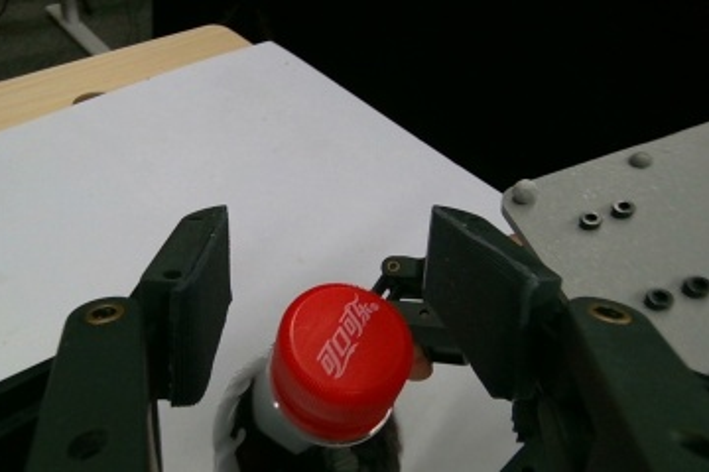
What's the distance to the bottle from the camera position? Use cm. Approximately 11 cm.
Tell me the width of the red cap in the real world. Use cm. Approximately 3 cm.
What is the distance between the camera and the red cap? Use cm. Approximately 11 cm.
